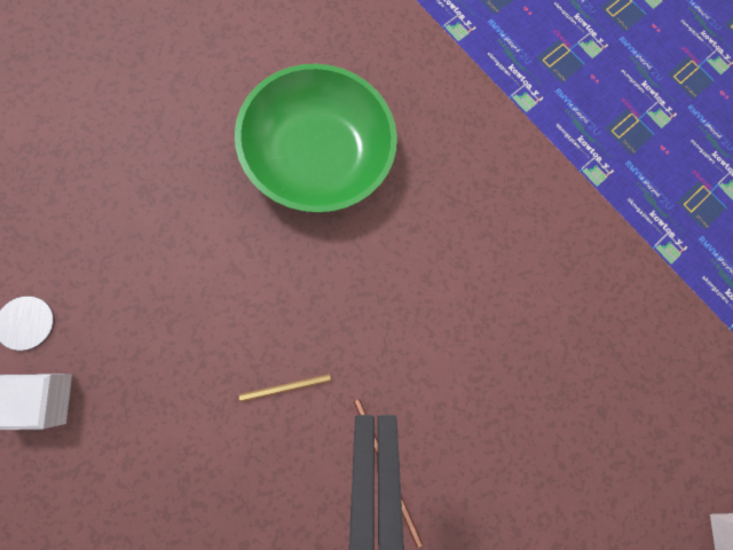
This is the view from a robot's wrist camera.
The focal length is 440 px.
Operator: gripper pushed 3 cm where it points... still short of the coin?
a. No
b. Yes
Robot: b
Operator: How far would the fingers have to move in a straight line to touch the driver bit at <284, 387>?
a. 13.1 cm
b. 28.4 cm
c. 19.3 cm
d. 8.9 cm
Robot: d
Operator: Where does the bowl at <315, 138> sit laterally compared with the fingertips?
a. left by 3.2 cm
b. right by 3.2 cm
Robot: a
